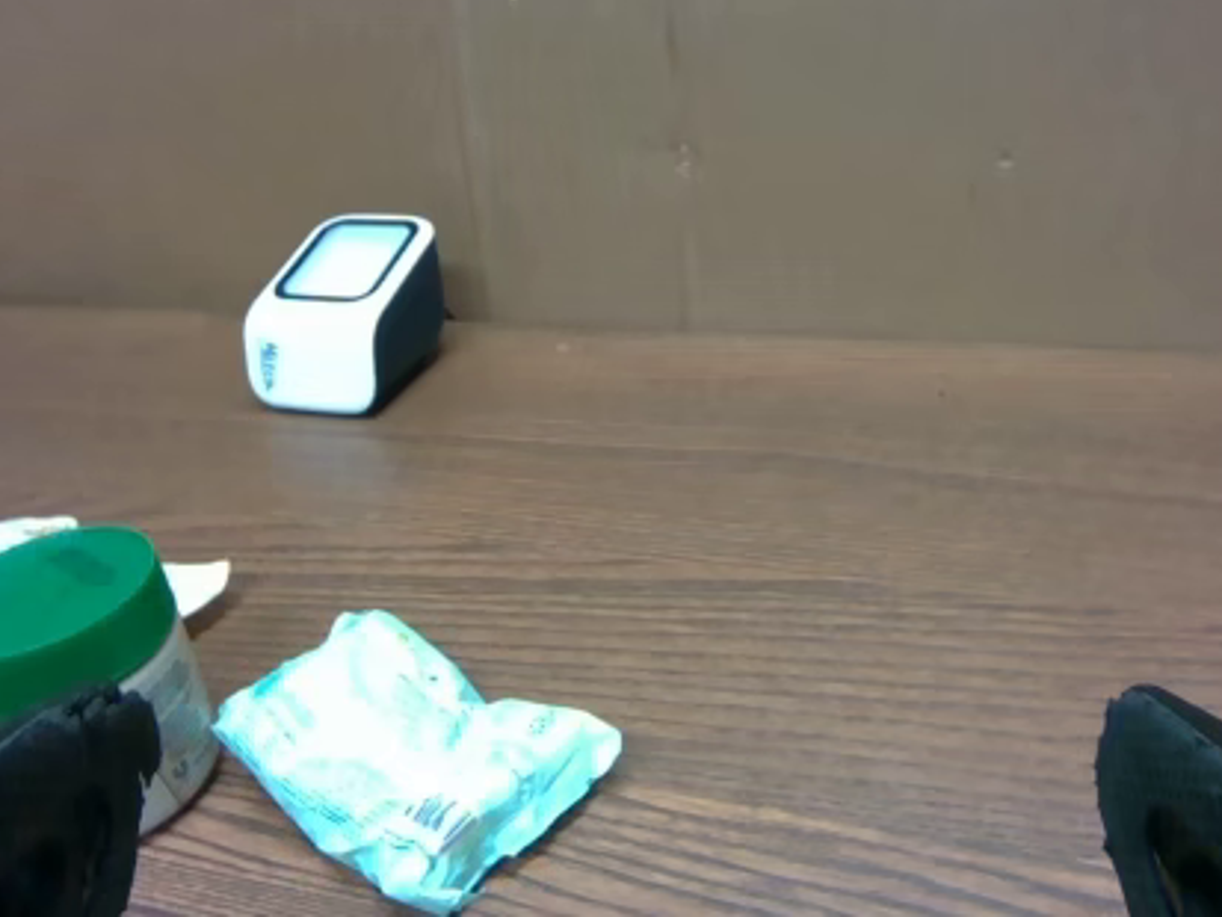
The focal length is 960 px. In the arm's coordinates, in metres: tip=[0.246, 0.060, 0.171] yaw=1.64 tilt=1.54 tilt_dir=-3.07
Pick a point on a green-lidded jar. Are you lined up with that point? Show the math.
Green-lidded jar: pixel (54, 622)
Spot straight below the gripper: below the image
Gap right in the image ≈ -0.179 m
Gap up in the image ≈ 0.148 m
Image right, in the arm's axes = (cos(yaw), sin(yaw)) = (cos(1.64), sin(1.64)) = (-0.069, 0.998)
Image up, in the arm's axes = (-sin(yaw), cos(yaw)) = (-0.998, -0.069)
Move = gap right * image right + gap up * image up = -0.179 * (-0.069, 0.998) + 0.148 * (-0.998, -0.069) = (-0.135, -0.189) m
Target = tip + move = (0.246, 0.060) + (-0.135, -0.189) = (0.111, -0.129) m
Distance to move = sqrt((-0.135)^2 + (-0.189)^2) = 0.232 m
Lined up (within 0.02 m)? 0.232 >= 0.02, so no
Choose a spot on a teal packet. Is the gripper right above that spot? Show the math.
Teal packet: pixel (424, 779)
Spot straight below the gripper: below the image
Gap right in the image ≈ -0.078 m
Gap up in the image ≈ 0.139 m
Image right, in the arm's axes = (cos(yaw), sin(yaw)) = (cos(1.64), sin(1.64)) = (-0.069, 0.998)
Image up, in the arm's axes = (-sin(yaw), cos(yaw)) = (-0.998, -0.069)
Move = gap right * image right + gap up * image up = -0.078 * (-0.069, 0.998) + 0.139 * (-0.998, -0.069) = (-0.133, -0.087) m
Target = tip + move = (0.246, 0.060) + (-0.133, -0.087) = (0.113, -0.027) m
Distance to move = sqrt((-0.133)^2 + (-0.087)^2) = 0.159 m
Lined up (within 0.02 m)? 0.159 >= 0.02, so no
